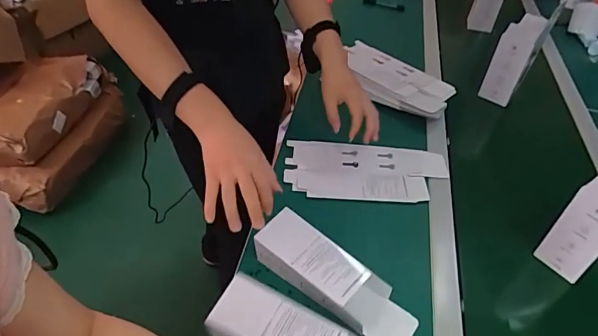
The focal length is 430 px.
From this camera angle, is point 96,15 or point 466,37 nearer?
point 96,15

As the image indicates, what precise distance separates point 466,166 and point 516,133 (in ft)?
0.531

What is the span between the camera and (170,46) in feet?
2.027

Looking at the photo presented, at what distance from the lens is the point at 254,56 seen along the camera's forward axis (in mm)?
957

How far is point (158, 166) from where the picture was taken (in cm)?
103.3

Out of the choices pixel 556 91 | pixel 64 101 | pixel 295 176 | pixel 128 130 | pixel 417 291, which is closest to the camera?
pixel 295 176

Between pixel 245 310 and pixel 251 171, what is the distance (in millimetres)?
184

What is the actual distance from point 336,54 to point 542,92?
0.588 meters

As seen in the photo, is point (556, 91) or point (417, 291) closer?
point (417, 291)

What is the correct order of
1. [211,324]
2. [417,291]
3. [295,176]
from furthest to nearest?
[417,291] → [295,176] → [211,324]

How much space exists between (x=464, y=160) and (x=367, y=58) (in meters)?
0.429

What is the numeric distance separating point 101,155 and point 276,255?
1.423m

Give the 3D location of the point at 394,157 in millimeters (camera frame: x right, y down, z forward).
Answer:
(189, -21, 853)

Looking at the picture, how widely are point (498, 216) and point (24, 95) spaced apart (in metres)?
1.692

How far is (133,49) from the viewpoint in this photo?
0.608 meters

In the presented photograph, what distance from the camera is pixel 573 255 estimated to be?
26.15 inches

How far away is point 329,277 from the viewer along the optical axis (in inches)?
22.39

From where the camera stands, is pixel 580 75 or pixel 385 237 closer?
pixel 385 237

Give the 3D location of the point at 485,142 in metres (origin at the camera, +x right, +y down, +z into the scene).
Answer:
(0.521, -0.073, 1.207)

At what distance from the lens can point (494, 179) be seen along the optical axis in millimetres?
1252

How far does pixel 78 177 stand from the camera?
5.719 feet

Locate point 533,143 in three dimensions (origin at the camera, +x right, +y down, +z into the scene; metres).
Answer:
(0.635, -0.065, 1.168)

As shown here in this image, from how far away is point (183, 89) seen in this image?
0.619 m
